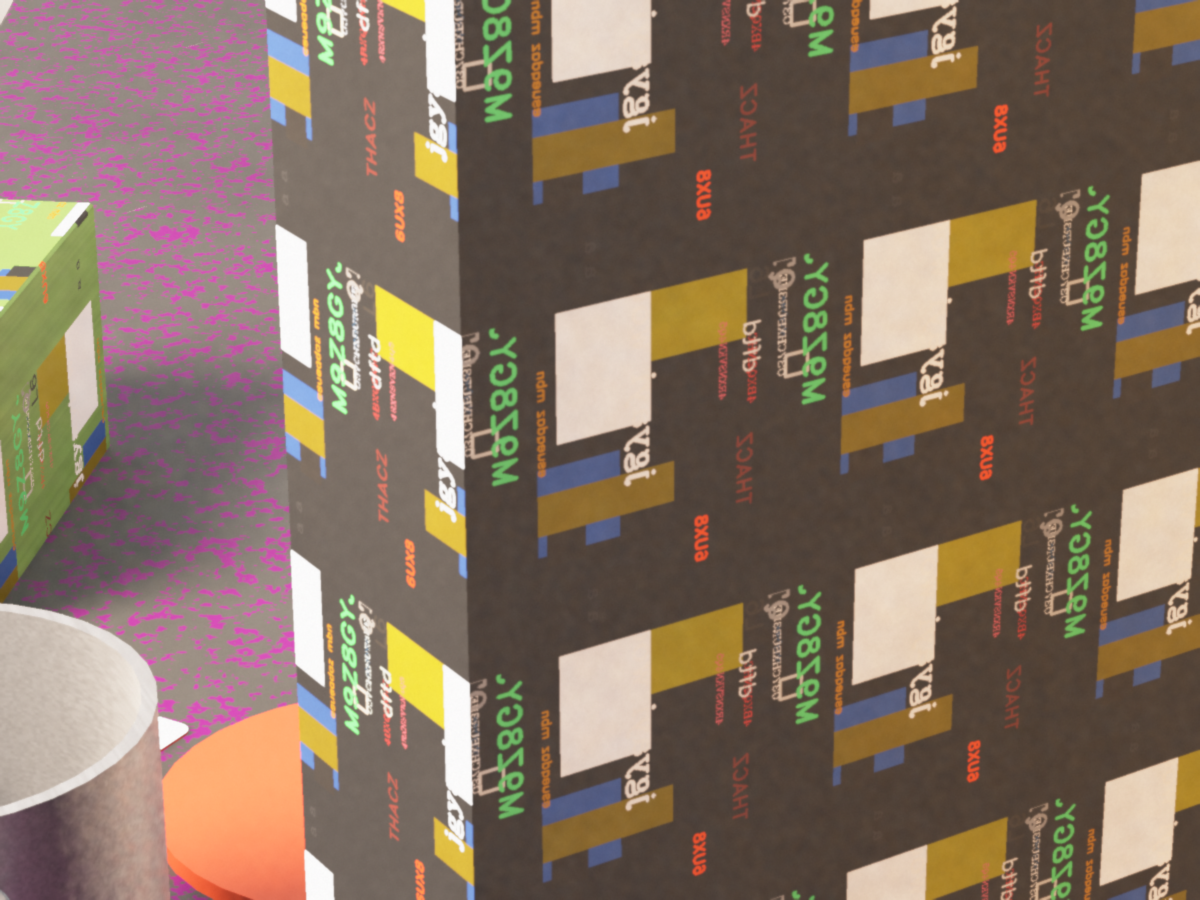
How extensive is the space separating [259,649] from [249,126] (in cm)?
41.3

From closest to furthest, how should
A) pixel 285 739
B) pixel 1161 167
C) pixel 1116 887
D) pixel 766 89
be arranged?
pixel 766 89, pixel 1161 167, pixel 1116 887, pixel 285 739

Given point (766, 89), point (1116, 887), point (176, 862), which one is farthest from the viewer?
point (176, 862)

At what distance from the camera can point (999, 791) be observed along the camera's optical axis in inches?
22.23

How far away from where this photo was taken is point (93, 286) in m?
0.941

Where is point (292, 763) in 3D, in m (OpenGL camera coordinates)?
(-0.070, -0.072, -0.790)

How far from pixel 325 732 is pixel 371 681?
2.2cm

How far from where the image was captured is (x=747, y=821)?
1.758 feet

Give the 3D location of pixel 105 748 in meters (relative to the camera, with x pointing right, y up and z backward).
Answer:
(-0.097, -0.058, -0.675)

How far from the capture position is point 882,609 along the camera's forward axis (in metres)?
0.536

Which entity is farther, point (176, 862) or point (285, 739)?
point (285, 739)

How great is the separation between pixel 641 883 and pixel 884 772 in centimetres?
4.6

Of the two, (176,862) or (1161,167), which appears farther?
(176,862)

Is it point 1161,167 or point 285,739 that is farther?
point 285,739

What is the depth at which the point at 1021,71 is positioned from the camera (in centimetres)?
51.5

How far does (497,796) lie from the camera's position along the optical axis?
1.661 ft

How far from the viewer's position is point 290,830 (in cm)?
76.2

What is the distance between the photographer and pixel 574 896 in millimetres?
521

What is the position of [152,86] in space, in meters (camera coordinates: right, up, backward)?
(-0.165, 0.134, -1.272)

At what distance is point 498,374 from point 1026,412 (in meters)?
0.100

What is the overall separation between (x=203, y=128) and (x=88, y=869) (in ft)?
2.092

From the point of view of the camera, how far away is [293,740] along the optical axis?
0.800 meters

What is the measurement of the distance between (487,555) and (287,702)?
0.344 metres
